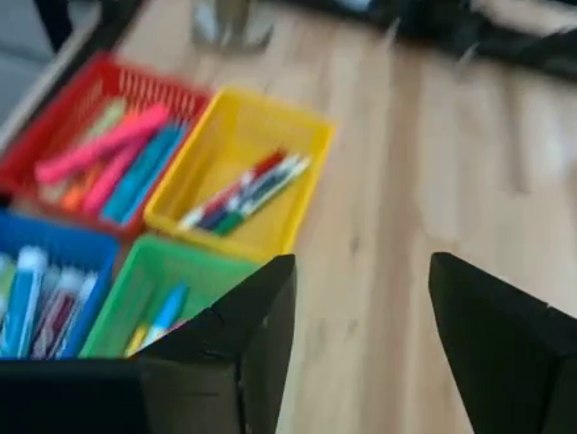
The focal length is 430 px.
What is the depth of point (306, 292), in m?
0.370
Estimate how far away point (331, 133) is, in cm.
39.2
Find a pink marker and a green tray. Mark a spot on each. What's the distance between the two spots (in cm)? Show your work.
Pink marker: pixel (66, 164), depth ≈ 34.8 cm
Green tray: pixel (162, 264), depth ≈ 32.0 cm
Offset in the image plane ≈ 11.9 cm
Depth offset = 34.8 - 32.0 = 2.8 cm
Straight-line distance = sqrt(offset in the image plane^2 + depth offset^2) = sqrt(11.9^2 + 2.8^2) = 12.2 cm
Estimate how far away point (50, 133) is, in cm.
35.7
